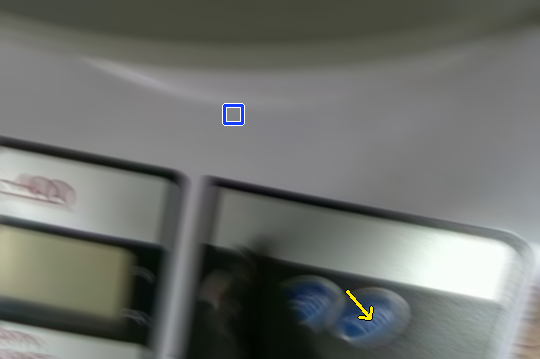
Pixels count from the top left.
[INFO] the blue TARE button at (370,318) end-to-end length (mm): 16
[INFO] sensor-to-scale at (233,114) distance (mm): 93
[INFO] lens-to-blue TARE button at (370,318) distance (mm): 99
